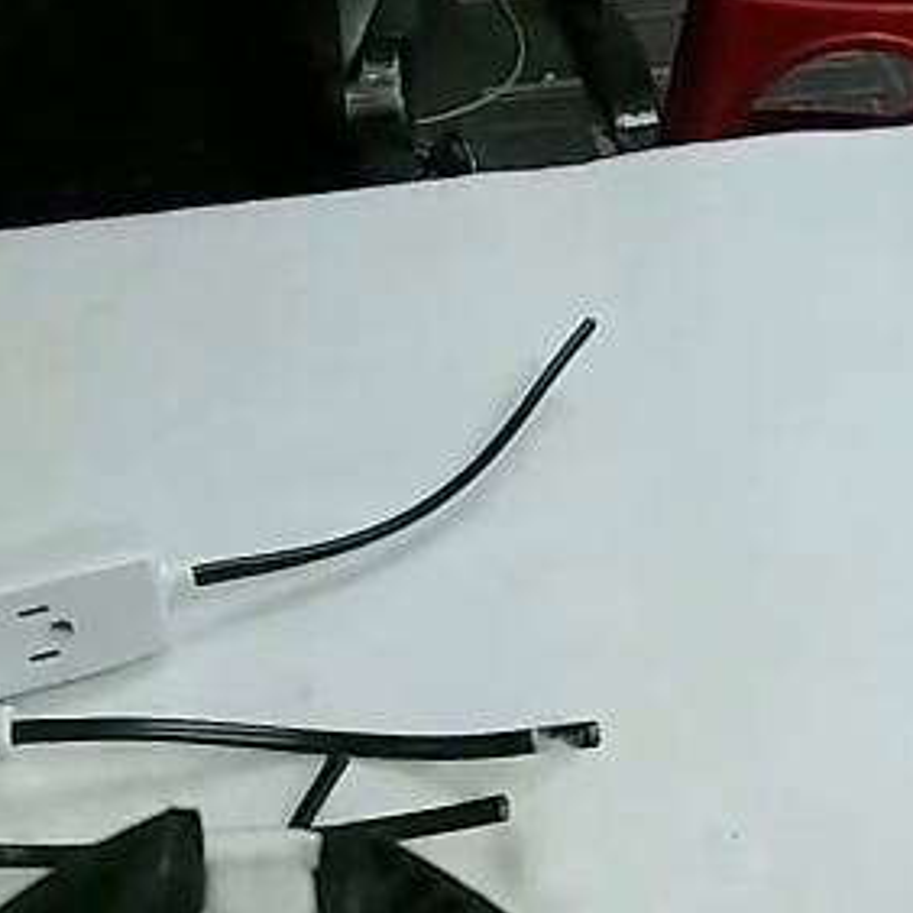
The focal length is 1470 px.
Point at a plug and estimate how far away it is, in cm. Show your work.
Position in the image: (66, 607)
Opposite edges: (48, 683), (54, 534)
Size in the image = √((54 - 48)² + (683 - 534)²) = 149 px
Physical size ≈ 3.3 cm
Depth = focal length · physical size / size in the image = 1470 · 3.3 / 149 = 32.6 cm
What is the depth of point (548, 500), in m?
0.366
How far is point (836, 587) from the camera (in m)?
0.339
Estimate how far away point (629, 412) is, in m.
0.384
